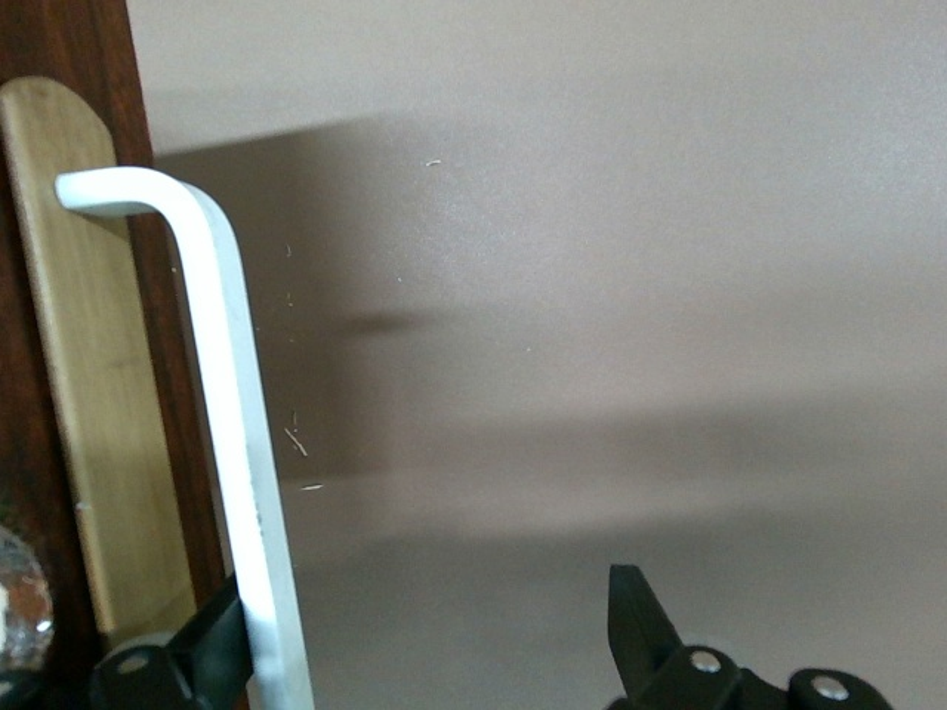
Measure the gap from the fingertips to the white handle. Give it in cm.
12.8
